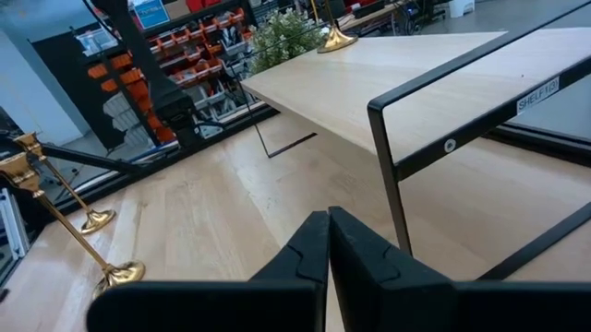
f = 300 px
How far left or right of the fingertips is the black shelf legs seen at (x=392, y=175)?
Roughly 3.4 centimetres right for the black shelf legs seen at (x=392, y=175).
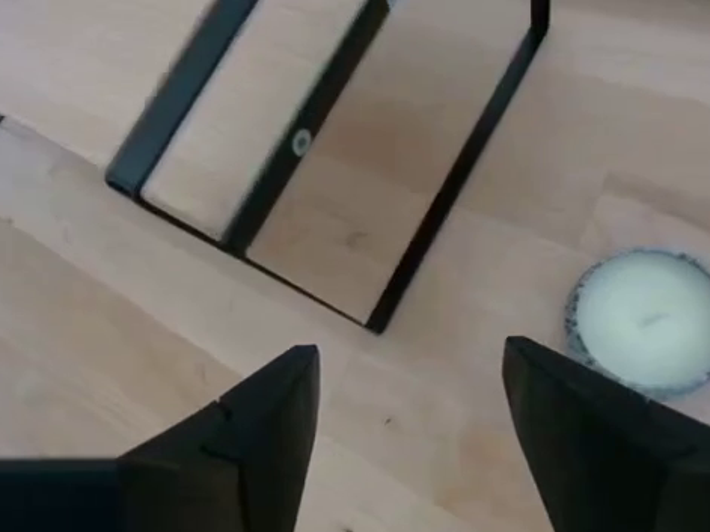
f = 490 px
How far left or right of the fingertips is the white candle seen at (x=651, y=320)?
Roughly 10.5 centimetres right for the white candle seen at (x=651, y=320).
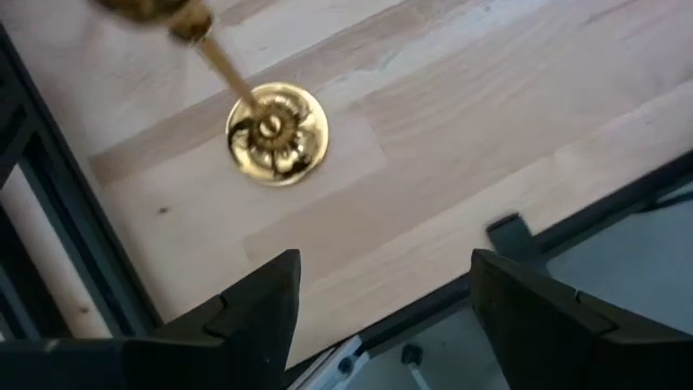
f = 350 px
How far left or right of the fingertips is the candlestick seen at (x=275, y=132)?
Roughly 6.0 centimetres left for the candlestick seen at (x=275, y=132).
